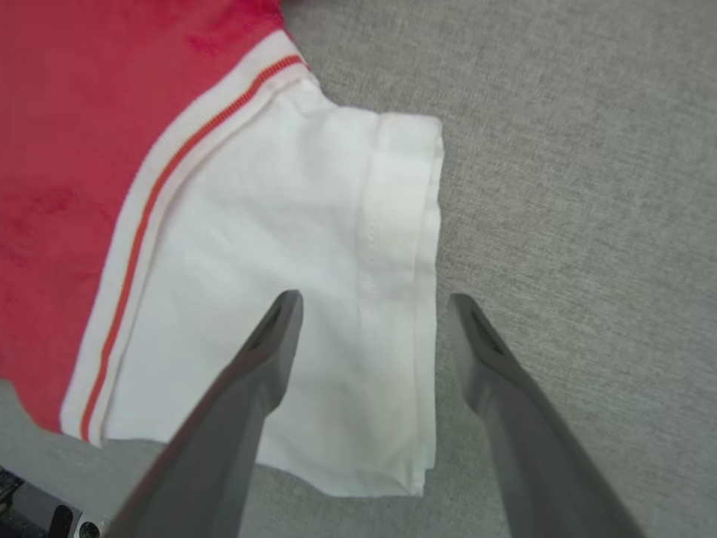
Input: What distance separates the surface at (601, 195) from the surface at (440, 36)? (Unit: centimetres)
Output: 7.2 cm
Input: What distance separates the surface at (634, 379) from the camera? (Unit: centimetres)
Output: 11.4 cm
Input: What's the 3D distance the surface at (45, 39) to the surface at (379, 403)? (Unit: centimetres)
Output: 16.9 cm
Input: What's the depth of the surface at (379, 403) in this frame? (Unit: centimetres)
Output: 11.6 cm
